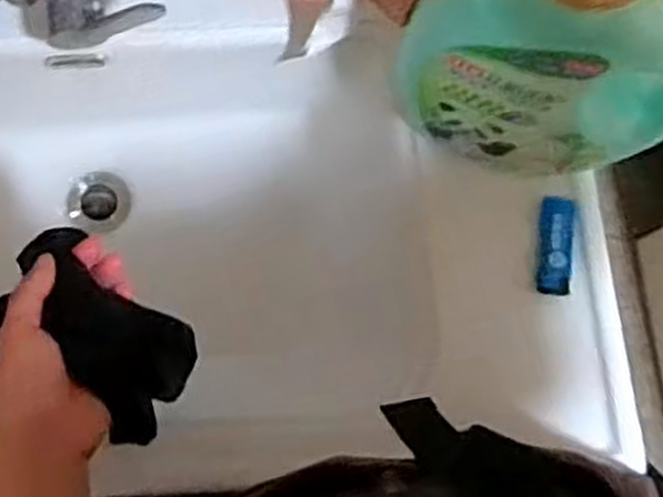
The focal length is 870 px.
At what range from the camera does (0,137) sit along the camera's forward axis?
745mm

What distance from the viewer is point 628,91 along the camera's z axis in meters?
0.603

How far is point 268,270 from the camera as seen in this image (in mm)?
729

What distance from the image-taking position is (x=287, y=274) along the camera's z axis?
729 millimetres

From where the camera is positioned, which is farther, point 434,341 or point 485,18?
point 434,341

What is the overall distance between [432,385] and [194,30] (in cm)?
36.1

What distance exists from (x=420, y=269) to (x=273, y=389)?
0.153 m

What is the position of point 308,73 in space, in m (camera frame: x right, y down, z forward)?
(-0.022, -0.155, 0.773)

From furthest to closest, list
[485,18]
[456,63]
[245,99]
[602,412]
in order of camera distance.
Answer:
[245,99]
[602,412]
[456,63]
[485,18]

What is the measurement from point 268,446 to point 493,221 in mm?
249

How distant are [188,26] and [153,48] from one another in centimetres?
3.8

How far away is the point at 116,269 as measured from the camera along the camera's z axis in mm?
538

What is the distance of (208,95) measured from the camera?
78.9 cm

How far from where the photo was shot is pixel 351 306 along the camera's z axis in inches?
28.51

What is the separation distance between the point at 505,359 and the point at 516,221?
0.106 m

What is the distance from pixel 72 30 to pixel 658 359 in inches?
49.24

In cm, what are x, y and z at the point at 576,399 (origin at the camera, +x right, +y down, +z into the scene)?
(17.3, 10.8, 68.0)

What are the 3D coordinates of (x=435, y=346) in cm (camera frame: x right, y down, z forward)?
(7.5, 7.3, 68.7)

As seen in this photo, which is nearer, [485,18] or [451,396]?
[485,18]

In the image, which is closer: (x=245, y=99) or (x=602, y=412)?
(x=602, y=412)

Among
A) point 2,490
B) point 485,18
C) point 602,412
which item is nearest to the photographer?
point 2,490

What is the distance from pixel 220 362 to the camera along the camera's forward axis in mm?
714

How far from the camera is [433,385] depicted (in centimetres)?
68.3
